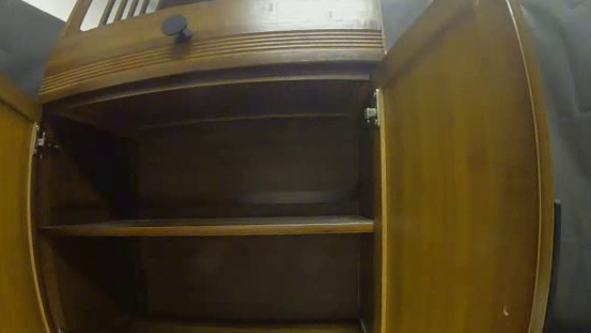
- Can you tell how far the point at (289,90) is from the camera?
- 446 mm
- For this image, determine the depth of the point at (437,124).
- 234 mm
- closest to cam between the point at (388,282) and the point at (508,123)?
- the point at (508,123)
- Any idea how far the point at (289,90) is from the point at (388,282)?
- 297 mm
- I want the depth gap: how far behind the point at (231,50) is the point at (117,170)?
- 221 mm
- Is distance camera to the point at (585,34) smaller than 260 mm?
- no
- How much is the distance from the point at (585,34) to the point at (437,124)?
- 745 mm
